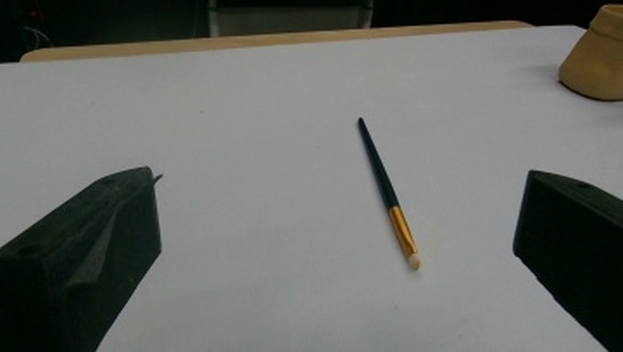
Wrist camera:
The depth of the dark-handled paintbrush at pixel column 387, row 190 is twenty-four centimetres.
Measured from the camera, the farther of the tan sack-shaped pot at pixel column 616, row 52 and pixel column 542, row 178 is the tan sack-shaped pot at pixel column 616, row 52.
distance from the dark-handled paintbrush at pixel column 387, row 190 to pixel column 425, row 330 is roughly nine centimetres
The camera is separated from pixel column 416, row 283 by nineteen centimetres.
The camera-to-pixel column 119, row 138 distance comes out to twenty-seven centimetres.
